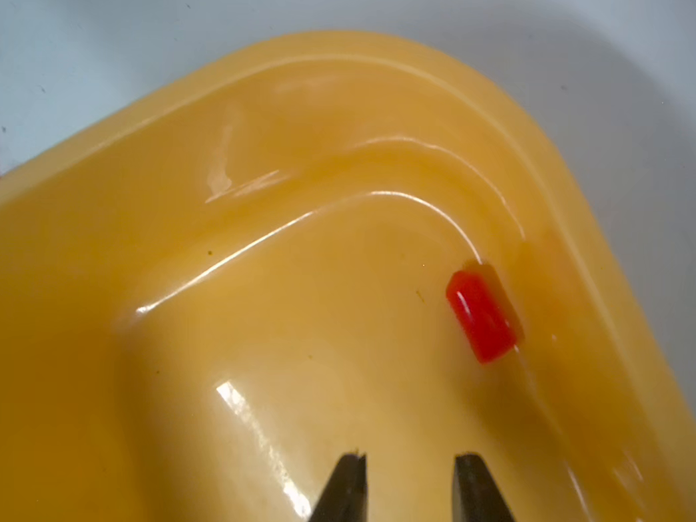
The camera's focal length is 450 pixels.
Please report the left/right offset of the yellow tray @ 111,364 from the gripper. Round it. 9 cm left.
